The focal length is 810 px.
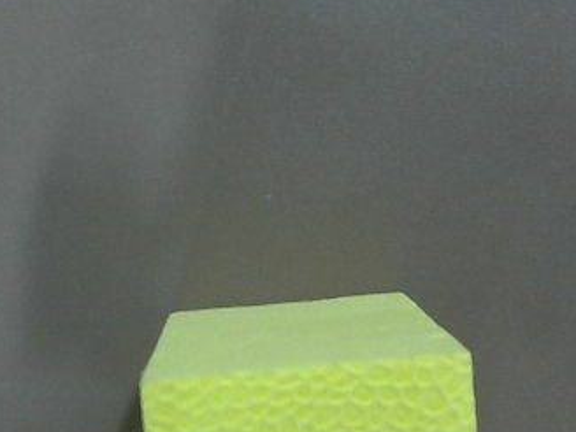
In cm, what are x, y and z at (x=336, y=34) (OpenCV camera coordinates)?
(1.2, -4.7, 20.7)

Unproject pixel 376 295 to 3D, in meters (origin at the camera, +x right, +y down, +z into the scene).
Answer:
(0.023, 0.020, 0.210)

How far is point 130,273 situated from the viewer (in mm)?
211

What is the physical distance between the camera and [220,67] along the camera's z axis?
0.678 ft

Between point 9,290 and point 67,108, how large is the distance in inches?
1.95

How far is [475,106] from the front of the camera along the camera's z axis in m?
0.211

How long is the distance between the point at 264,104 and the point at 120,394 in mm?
84

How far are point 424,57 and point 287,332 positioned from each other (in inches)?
3.21

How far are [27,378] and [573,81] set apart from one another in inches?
6.37

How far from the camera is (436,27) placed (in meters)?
0.208

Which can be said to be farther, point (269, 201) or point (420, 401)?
point (269, 201)

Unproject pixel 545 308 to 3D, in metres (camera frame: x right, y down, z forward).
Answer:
(0.068, 0.024, 0.217)

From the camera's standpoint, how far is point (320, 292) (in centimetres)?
21.4

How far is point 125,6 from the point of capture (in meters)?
0.204

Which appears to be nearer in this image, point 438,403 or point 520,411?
point 438,403

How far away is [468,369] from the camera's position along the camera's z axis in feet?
0.493

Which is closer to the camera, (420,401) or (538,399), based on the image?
(420,401)

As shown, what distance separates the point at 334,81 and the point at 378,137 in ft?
0.061

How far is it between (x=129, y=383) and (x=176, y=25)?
9.4 cm

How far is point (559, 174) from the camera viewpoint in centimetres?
21.4

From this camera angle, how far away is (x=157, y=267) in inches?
8.30
